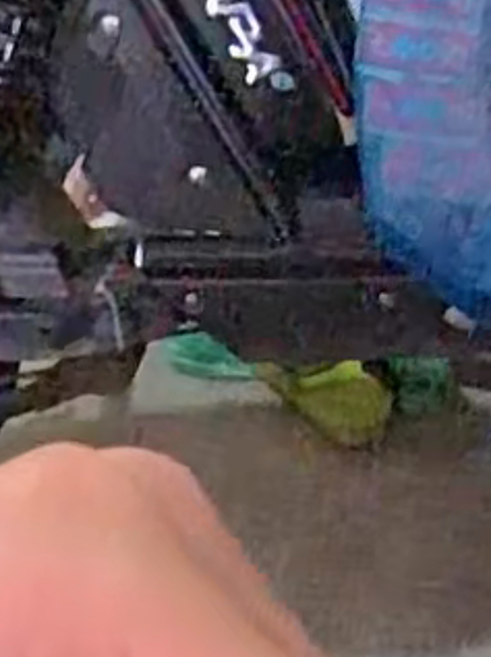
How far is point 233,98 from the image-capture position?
91.9 cm

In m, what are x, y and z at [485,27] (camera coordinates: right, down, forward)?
(0.163, -0.205, 0.852)

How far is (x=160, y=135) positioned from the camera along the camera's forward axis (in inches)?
36.91

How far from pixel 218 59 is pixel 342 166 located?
11.7cm

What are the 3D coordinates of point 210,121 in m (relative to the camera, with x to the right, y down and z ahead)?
(-0.025, -0.151, 0.929)

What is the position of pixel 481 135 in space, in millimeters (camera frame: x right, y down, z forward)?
(161, -132, 858)

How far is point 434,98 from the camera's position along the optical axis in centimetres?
86.6

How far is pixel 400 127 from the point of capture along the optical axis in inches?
34.66

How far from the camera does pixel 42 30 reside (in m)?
0.896

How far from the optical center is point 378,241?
912 mm

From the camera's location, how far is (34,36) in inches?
35.30

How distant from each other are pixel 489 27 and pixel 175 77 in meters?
0.227

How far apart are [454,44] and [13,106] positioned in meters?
0.320

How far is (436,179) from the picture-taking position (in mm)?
882

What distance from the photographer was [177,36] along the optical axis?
90.7cm
